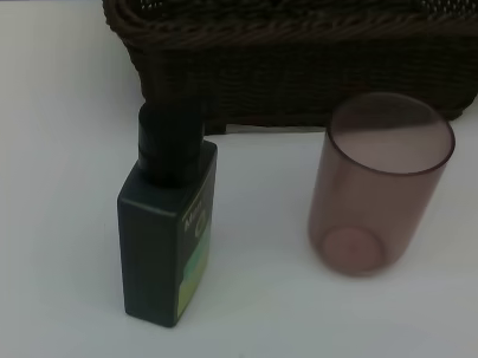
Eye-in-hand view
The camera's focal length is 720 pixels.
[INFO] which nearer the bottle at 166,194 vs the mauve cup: bottle
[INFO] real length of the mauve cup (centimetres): 11
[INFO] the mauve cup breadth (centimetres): 6
